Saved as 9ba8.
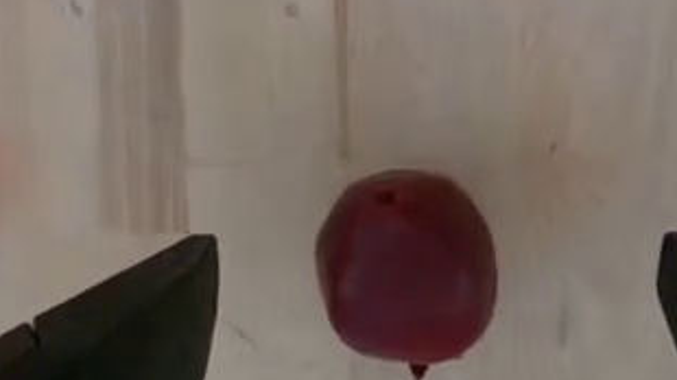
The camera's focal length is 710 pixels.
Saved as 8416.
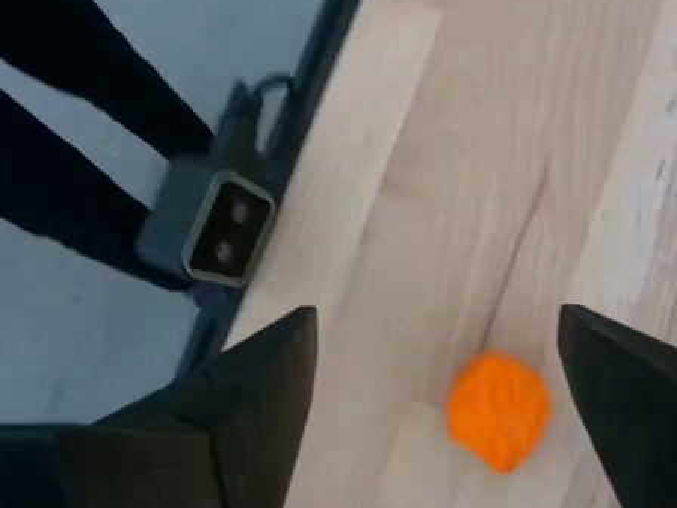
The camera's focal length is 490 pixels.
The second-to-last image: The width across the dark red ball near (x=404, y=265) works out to 4 cm.
